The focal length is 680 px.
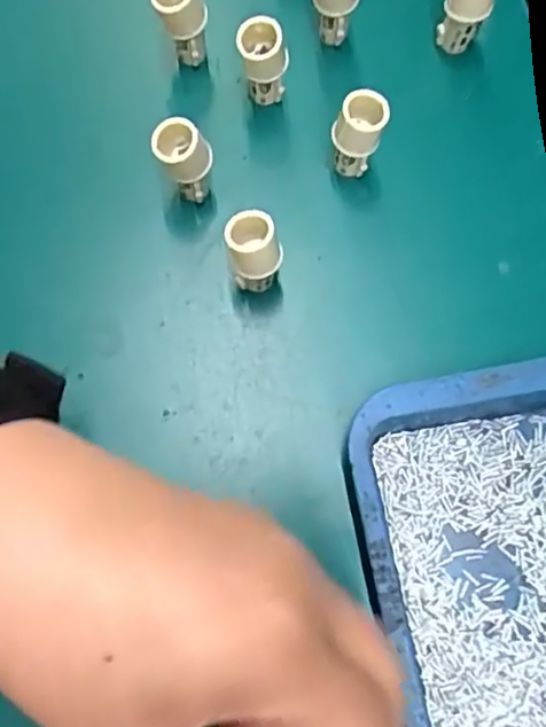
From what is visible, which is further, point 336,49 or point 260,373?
point 336,49

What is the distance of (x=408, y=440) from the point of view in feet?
0.879

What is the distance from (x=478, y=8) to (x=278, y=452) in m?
0.207

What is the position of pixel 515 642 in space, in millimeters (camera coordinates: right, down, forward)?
(88, 102, 254)

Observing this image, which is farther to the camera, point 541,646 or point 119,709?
point 541,646

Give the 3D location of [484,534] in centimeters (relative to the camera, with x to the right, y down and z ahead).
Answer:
(8.1, 6.5, 26.4)

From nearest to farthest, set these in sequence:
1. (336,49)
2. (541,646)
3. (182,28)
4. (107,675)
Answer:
(107,675), (541,646), (182,28), (336,49)

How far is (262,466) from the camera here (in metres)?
0.272

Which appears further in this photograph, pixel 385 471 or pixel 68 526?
pixel 385 471

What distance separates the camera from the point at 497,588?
0.260 m

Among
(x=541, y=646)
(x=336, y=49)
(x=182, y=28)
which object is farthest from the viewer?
(x=336, y=49)

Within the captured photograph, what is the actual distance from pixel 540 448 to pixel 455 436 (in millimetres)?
34

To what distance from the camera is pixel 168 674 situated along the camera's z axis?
0.162 m

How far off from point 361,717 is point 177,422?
0.137 meters

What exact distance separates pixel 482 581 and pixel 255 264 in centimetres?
14.7

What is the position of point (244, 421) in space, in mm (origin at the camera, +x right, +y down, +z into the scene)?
(-11, 23, 277)

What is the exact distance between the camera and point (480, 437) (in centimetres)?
27.2

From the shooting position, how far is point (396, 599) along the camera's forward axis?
239mm

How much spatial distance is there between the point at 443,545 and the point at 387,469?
3.5cm

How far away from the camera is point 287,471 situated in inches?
10.69

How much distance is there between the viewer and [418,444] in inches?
10.56

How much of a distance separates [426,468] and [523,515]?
40 mm

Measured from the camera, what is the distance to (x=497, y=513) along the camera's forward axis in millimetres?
265
